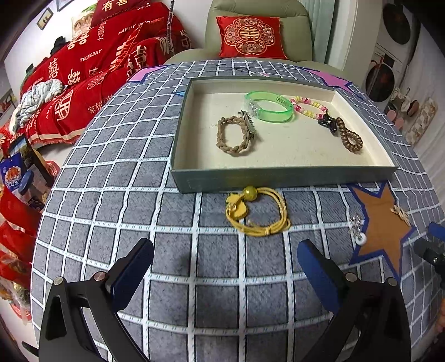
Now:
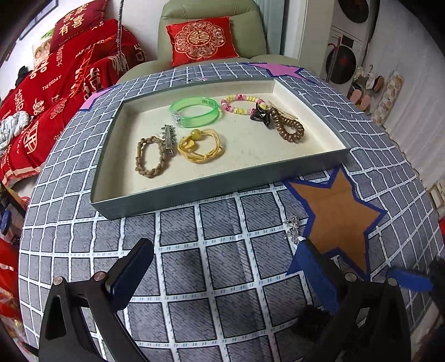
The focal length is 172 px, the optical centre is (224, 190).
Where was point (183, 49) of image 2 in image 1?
[233, 42]
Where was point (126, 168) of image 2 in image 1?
[200, 143]
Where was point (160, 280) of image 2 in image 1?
[240, 261]
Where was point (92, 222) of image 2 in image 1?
[156, 192]
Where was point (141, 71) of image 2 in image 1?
[190, 56]
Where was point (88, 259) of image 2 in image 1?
[147, 233]
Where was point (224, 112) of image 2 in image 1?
[295, 112]
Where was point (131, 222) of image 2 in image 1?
[209, 199]
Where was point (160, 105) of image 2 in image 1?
[227, 91]
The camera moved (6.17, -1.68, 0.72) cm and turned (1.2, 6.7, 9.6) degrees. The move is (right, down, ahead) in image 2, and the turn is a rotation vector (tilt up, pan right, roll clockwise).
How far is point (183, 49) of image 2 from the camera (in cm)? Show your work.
Same point in image 1: (233, 42)
Lens distortion: too large to triangulate
Depth by eye ≈ 74.2 cm
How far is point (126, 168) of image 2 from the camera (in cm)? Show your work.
Same point in image 1: (200, 143)
Lens distortion: too large to triangulate
Depth by eye ≈ 18.7 cm
